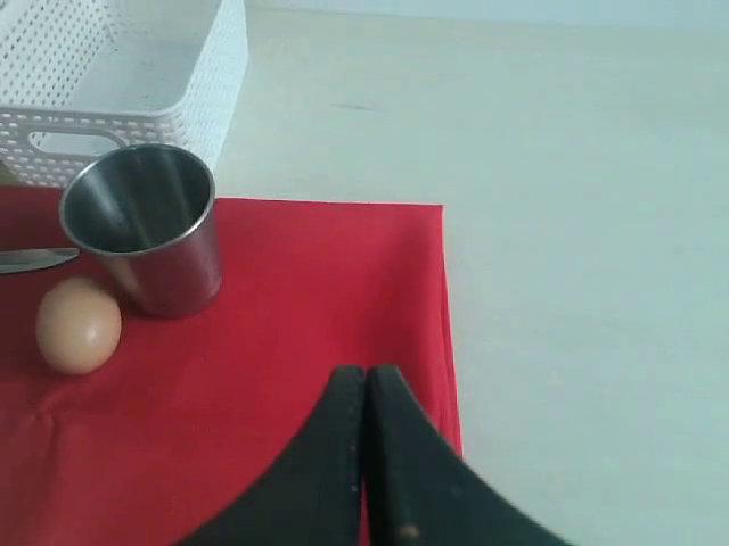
Query: Less than 20 cm between the lens and the spot at pixel (677, 311)?
1. Yes
2. No
Result: 2. No
Query: Given the spot at pixel (37, 290) and the spot at pixel (663, 443), return the one closer to the camera.
1. the spot at pixel (663, 443)
2. the spot at pixel (37, 290)
Result: 1. the spot at pixel (663, 443)
Query: What depth does the camera see the steel cup @ (147, 226) at?
1. 150.0 cm
2. 17.0 cm
3. 72.6 cm
4. 35.1 cm
Result: 4. 35.1 cm
Query: distance from the spot at pixel (52, 125) to the steel cup @ (147, 226)?
1. 4.6 cm
2. 7.8 cm
Result: 2. 7.8 cm
Query: Work out which of the spot at pixel (406, 231) and the spot at pixel (48, 438) is closer to the camera.
1. the spot at pixel (48, 438)
2. the spot at pixel (406, 231)
Result: 1. the spot at pixel (48, 438)
Query: Can you tell how far the spot at pixel (52, 125) is from the camera?
1. 52.6 cm
2. 33.5 cm
3. 21.3 cm
4. 82.7 cm
Result: 2. 33.5 cm
Query: Compute the depth of the spot at pixel (560, 521) in camera coordinates.
1. 28.1 cm
2. 13.2 cm
Result: 1. 28.1 cm
